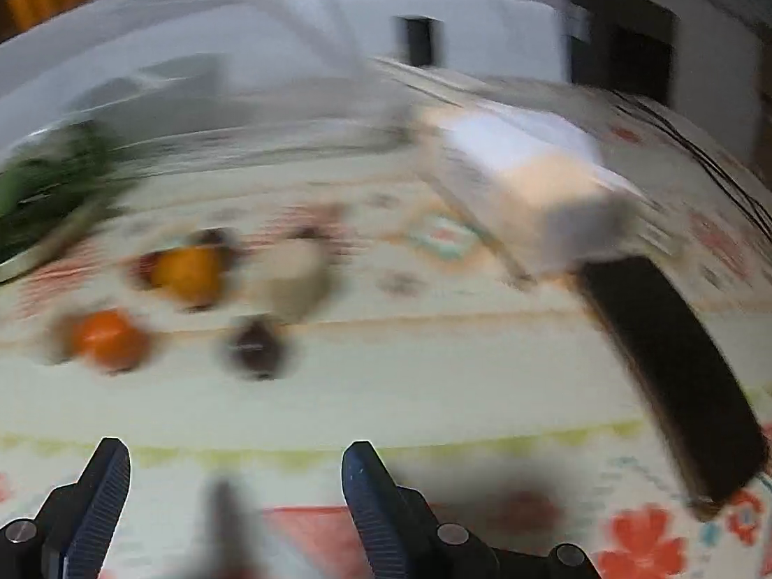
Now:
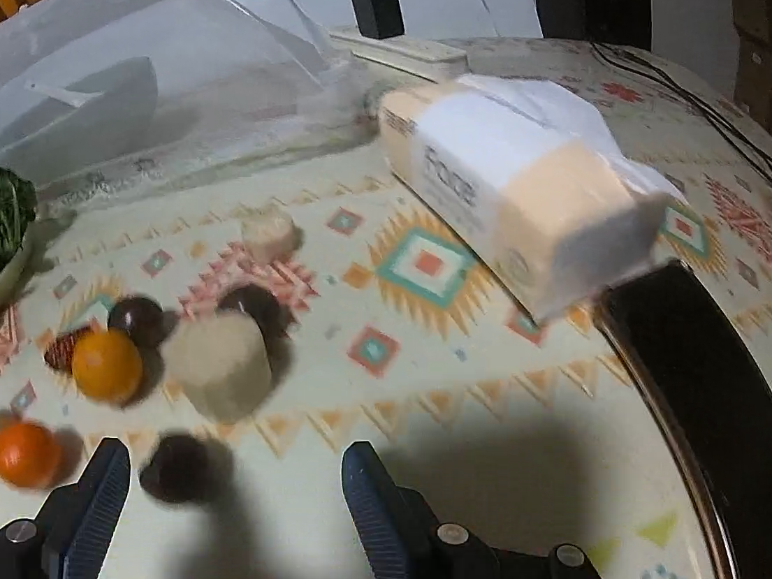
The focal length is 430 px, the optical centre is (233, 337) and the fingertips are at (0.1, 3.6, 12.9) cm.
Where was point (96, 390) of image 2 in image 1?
[180, 291]
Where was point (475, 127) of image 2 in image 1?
[485, 134]
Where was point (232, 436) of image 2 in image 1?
[293, 331]
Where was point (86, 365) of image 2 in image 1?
[175, 270]
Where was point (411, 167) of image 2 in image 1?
[434, 163]
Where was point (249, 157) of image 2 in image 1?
[305, 147]
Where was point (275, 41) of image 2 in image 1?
[335, 56]
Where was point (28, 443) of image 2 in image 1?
[117, 327]
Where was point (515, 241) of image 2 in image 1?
[511, 214]
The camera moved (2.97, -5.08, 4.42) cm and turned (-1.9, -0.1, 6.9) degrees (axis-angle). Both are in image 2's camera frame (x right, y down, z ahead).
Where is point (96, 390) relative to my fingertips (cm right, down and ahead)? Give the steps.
Same point in image 1: (180, 291)
Lens distortion: small
Without the rotation = (180, 291) rotated by (1.9, 0.1, -6.9) degrees = (175, 283)
Parallax in y = 283 - 390 = -107 px
Pixels from centre = 283 - 337 = -54 px
Depth = (focal length * move down - pixels from centre * move ahead) / parallax = (430 * (-5.08) - (-54) * 4.42) / (-107) = (-2184.4 - (-238.68)) / (-107) = -1945.72 / (-107) = 18.2 cm
Right of the camera: about -6.0 cm
Down from the camera: about 2.3 cm
From the fingertips = (right, down, depth) - fingertips = (-6.0, 2.3, 18.2) - (0.1, 3.6, 12.9) = (-6.1, -1.3, 5.3) cm
Is that point where the fingertips would close? no
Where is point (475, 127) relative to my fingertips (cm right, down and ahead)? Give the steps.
Same point in image 1: (485, 134)
Lens distortion: too large to triangulate
Depth: about 15.1 cm
Right of the camera: about 10.6 cm
Down from the camera: about -9.2 cm
From the fingertips = (right, down, depth) - fingertips = (10.6, -9.2, 15.1) - (0.1, 3.6, 12.9) = (10.5, -12.8, 2.2) cm
Is that point where the fingertips would close? no
